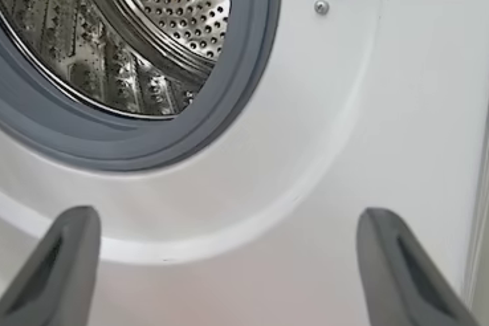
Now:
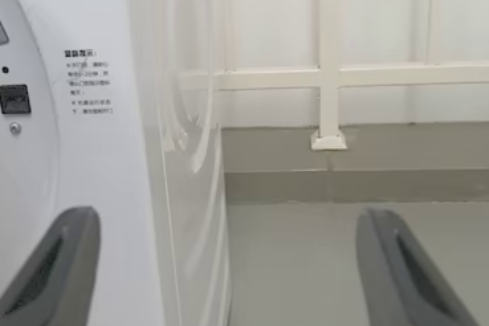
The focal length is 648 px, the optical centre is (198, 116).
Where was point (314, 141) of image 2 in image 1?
out of view
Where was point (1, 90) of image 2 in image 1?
out of view
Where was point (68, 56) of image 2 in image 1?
out of view
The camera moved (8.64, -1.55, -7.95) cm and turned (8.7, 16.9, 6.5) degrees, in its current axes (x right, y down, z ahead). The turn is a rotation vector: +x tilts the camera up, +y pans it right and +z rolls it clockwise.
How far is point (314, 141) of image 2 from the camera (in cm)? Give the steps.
In image 1: out of view, so can't triangulate
Depth by eye ≈ 123.1 cm
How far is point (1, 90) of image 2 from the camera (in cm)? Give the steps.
In image 1: out of view, so can't triangulate
Depth by eye ≈ 46.1 cm
